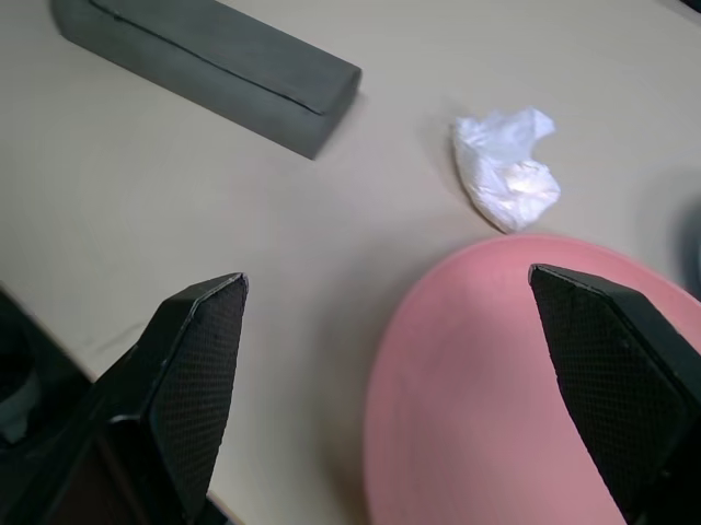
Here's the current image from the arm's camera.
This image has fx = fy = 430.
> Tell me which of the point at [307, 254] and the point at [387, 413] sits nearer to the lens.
The point at [387, 413].
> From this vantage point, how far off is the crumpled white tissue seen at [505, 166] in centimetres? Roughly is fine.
Roughly 23 centimetres.
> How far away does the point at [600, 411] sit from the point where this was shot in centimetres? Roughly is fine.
Roughly 7 centimetres.
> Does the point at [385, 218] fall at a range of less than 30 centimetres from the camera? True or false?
True.
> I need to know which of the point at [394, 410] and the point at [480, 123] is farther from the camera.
The point at [480, 123].
